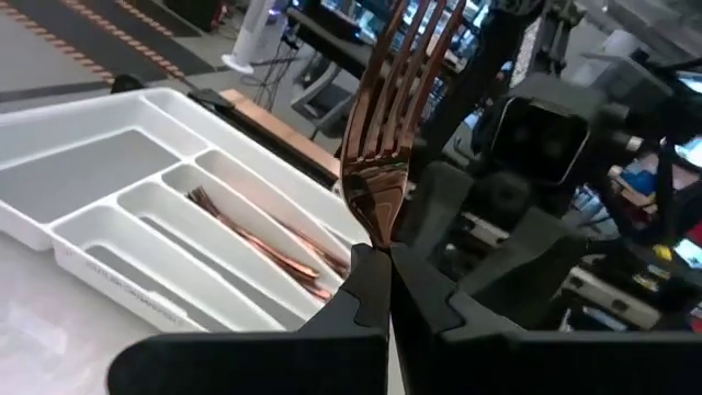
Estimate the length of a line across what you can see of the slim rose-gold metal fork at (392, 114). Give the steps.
Real size ≈ 2.1 cm
Edges: (355, 103), (417, 122)
Size in the image = √((417 − 355)² + (122 − 103)²) = 65 px
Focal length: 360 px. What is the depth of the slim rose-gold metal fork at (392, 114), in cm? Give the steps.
Depth = focal length × real size ÷ size in the image = 360 × 2.1 ÷ 65 = 11.6 cm
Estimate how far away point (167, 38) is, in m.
2.849
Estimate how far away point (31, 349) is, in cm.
24.8
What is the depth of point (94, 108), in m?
0.409
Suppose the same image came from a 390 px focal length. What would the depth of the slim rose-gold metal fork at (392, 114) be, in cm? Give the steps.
Depth = focal length × real size ÷ size in the image = 390 × 2.1 ÷ 65 = 12.6 cm
